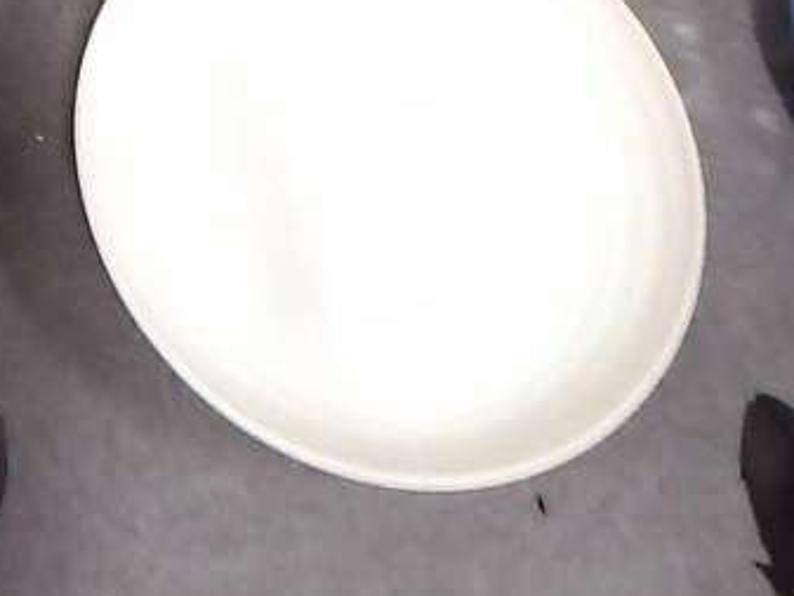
What distance is the white plate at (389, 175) from the robot's fingertips? Use mm. Use a full sentence. -> The gap from the gripper tips to the white plate is around 222 mm.
